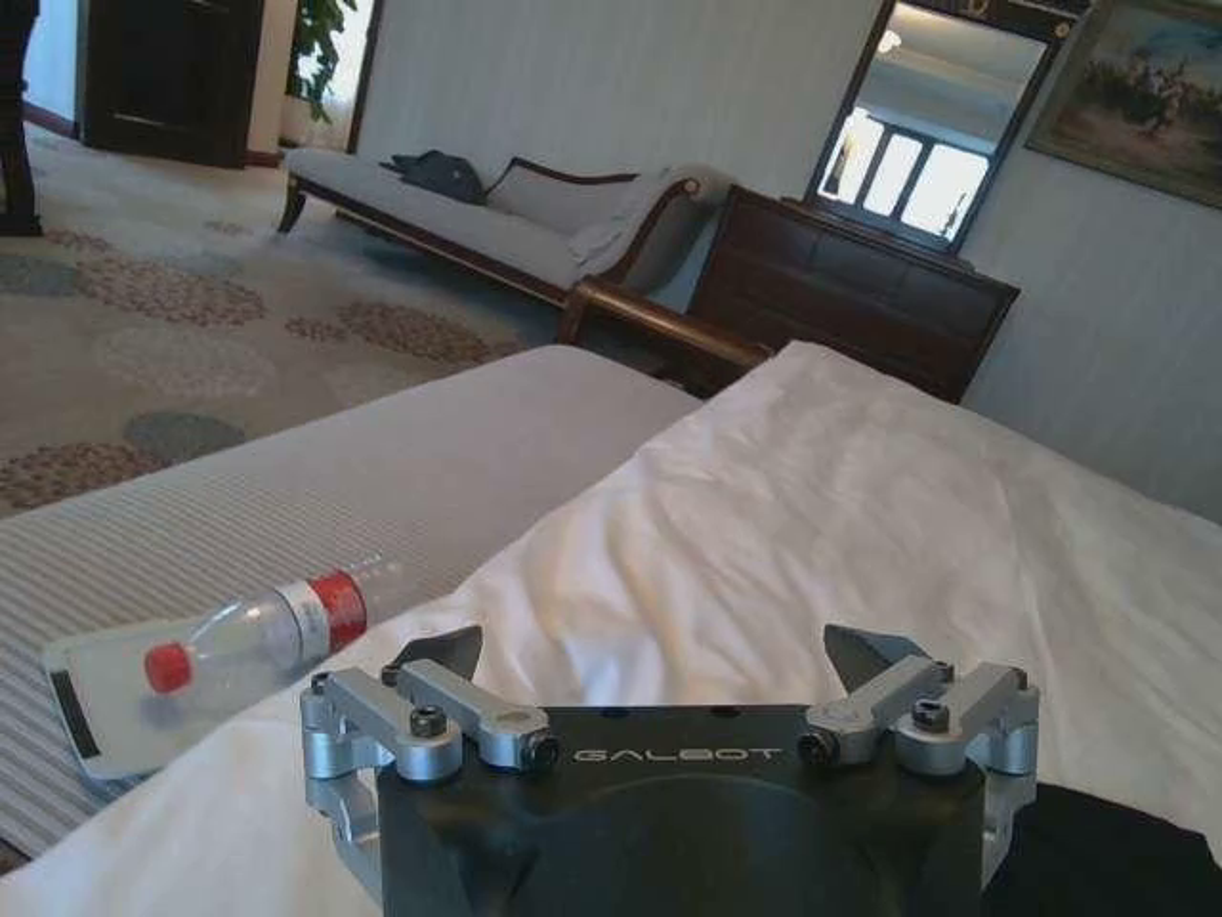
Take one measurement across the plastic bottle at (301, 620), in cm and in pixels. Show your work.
Actual size: about 19.9 cm
Opposite edges: (163, 693), (403, 568)
Size in the image = sqrt((403 - 163)^2 + (693 - 568)^2) = 271 px
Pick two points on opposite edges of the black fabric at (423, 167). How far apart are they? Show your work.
Actual size: about 44.3 cm
Opposite edges: (392, 157), (481, 186)
Size in the image = sqrt((481 - 392)^2 + (186 - 157)^2) = 94 px
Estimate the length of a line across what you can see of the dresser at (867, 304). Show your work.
Actual size: about 108.5 cm
Opposite edges: (712, 248), (987, 347)
Size in the image = sqrt((987 - 712)^2 + (347 - 248)^2) = 292 px
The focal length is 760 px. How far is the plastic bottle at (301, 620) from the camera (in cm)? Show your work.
Distance from the camera = focal length * actual size / size in the image = 760 * 19.9 / 271 = 55.8 cm
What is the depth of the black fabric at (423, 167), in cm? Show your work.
Distance from the camera = focal length * actual size / size in the image = 760 * 44.3 / 94 = 358.2 cm
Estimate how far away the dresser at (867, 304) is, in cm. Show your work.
Distance from the camera = focal length * actual size / size in the image = 760 * 108.5 / 292 = 282.4 cm
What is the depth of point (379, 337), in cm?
256.7
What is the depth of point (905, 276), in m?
2.755
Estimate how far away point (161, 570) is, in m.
0.649
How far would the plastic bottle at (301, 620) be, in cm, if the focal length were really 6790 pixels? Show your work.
Distance from the camera = focal length * actual size / size in the image = 6790 * 19.9 / 271 = 498.6 cm
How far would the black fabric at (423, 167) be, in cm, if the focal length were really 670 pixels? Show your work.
Distance from the camera = focal length * actual size / size in the image = 670 * 44.3 / 94 = 315.8 cm
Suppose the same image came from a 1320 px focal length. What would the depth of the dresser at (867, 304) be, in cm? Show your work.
Distance from the camera = focal length * actual size / size in the image = 1320 * 108.5 / 292 = 490.5 cm
